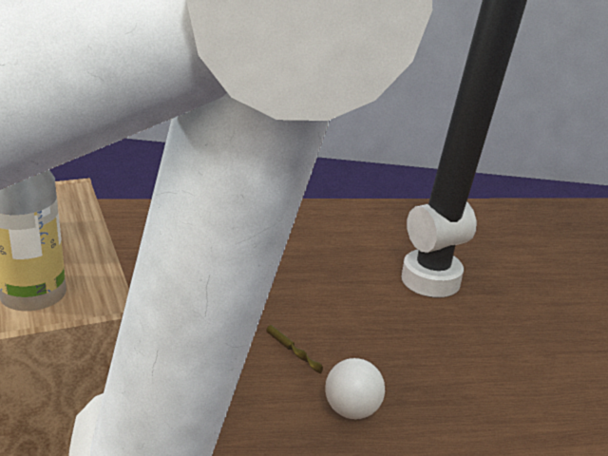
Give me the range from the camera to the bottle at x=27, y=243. Roughly 602 millimeters.
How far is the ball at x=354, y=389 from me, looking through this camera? Roughly 746 millimeters.
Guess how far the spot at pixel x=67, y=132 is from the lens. Roughly 281 millimeters.
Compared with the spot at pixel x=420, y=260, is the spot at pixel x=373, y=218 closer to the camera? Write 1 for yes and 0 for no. 0
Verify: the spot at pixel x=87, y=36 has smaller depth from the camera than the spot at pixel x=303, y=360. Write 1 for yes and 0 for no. 1
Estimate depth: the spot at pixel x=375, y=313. Roughly 957 millimeters.
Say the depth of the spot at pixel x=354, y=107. Roughly 298 millimeters.
